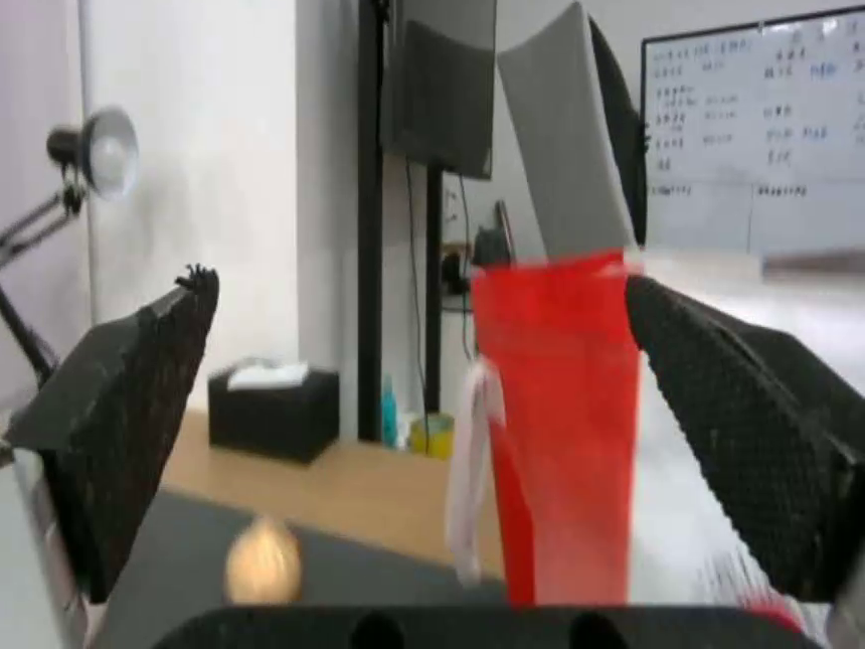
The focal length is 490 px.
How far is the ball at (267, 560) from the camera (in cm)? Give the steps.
Real size ≈ 7.6 cm
Endpoints: (226, 560), (301, 560)
Apparent size = 301 - 226 = 75 px
Distance = focal length · real size / apparent size = 490 · 7.6 / 75 = 49.7 cm
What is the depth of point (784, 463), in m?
0.076
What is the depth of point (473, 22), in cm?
129.8
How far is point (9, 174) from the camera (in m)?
1.091
